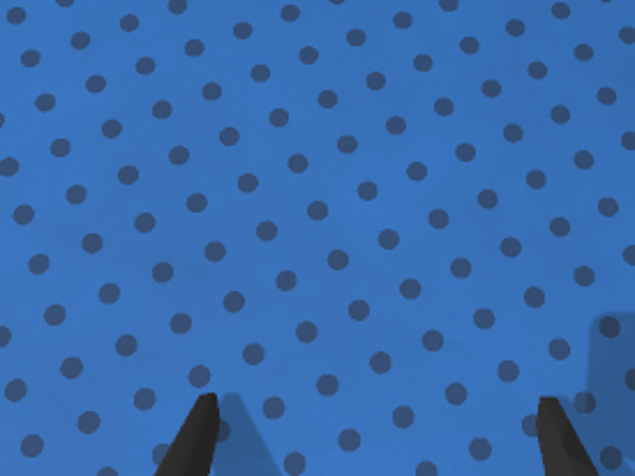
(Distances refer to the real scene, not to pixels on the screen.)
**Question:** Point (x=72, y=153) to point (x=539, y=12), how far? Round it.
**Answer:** roughly 0.11 m

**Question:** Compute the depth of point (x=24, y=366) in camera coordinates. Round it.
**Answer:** roughly 0.16 m

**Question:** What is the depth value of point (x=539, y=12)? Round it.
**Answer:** roughly 0.17 m

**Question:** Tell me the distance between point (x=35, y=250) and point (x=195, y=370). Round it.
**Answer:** roughly 0.04 m

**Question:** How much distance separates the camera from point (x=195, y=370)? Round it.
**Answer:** roughly 0.16 m

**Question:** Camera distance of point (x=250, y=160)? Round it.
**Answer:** roughly 0.17 m

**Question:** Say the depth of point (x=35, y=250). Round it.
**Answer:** roughly 0.17 m

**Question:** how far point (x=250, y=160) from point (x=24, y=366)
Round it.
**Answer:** roughly 0.06 m

